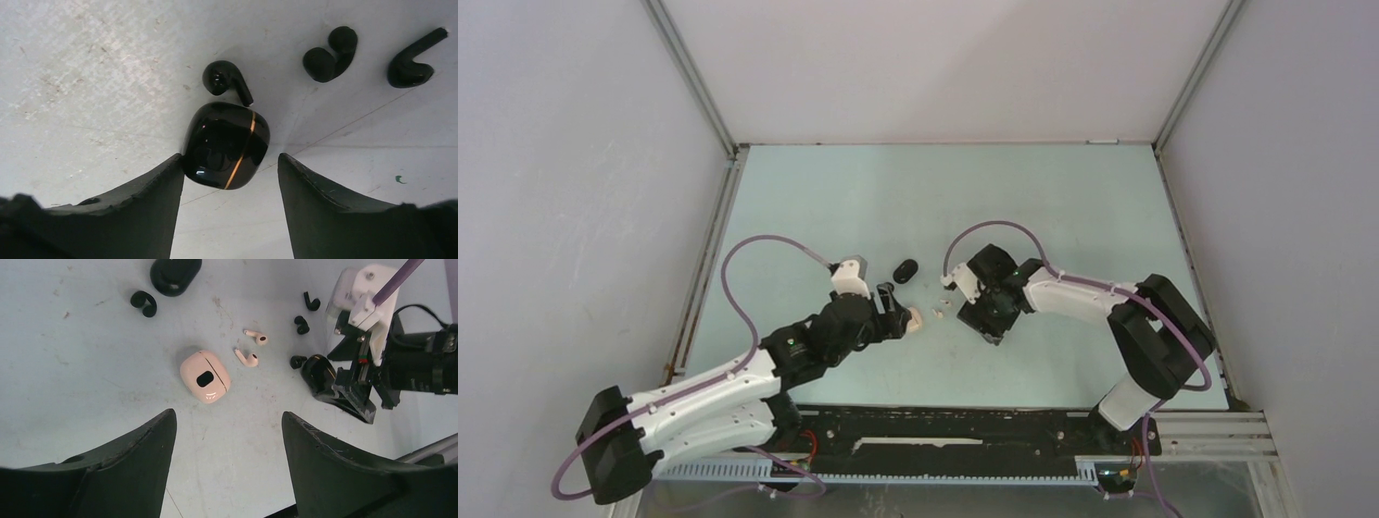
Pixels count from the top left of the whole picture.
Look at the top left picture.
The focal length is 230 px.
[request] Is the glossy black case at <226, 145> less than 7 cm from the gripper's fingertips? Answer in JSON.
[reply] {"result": true}
